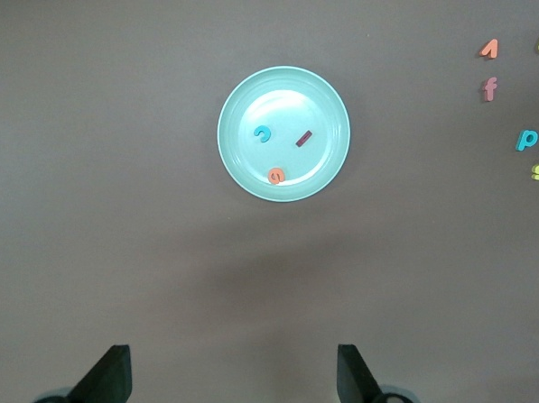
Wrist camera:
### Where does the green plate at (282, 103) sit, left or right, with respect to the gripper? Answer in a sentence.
To reach the green plate at (282, 103), the hand has to go right.

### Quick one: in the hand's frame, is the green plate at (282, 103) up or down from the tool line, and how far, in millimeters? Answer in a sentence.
The up/down move of the end effector in its own frame that lines it up with the green plate at (282, 103) is 206mm up.

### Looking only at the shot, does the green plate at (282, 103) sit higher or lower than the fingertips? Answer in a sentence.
The green plate at (282, 103) is higher in the shot.

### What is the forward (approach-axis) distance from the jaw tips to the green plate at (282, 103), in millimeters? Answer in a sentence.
The approach depth from the fingertips to the green plate at (282, 103) is about 383mm.

